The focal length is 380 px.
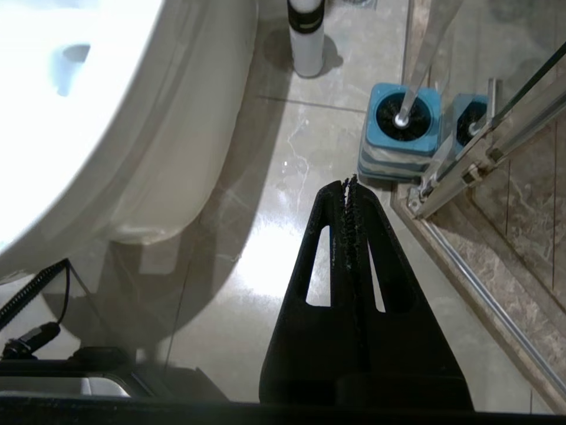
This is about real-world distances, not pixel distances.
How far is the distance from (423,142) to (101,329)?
2.016ft

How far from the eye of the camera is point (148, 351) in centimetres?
65.7

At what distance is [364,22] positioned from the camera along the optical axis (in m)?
0.770

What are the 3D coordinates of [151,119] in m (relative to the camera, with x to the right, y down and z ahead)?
(-0.125, -0.088, 0.368)

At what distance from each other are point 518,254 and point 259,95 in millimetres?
552

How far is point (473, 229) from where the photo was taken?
611 mm

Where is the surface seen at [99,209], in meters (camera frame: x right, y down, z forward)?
(-0.173, -0.002, 0.367)

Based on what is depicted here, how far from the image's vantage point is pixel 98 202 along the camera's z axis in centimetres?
35.2

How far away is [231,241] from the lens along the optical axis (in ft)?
2.246

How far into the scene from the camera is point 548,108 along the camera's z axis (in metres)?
0.265

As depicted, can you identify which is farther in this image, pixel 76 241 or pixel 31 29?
pixel 31 29

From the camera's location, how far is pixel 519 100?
11.91 inches

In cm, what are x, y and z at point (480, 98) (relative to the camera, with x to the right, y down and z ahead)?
(20.4, -11.8, 37.9)

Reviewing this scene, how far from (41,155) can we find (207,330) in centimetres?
43.7

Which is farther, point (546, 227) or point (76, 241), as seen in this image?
point (546, 227)

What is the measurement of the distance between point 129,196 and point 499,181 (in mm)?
588

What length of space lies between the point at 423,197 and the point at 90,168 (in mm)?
485

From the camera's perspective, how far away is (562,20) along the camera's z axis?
0.251 metres

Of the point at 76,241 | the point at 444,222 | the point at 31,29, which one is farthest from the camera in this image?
the point at 444,222

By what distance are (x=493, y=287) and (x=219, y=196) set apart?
1.613ft

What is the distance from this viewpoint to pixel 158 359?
0.651 m

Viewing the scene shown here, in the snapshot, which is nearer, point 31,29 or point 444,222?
point 31,29

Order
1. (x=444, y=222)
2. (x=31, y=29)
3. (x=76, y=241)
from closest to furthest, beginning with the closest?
(x=76, y=241), (x=31, y=29), (x=444, y=222)
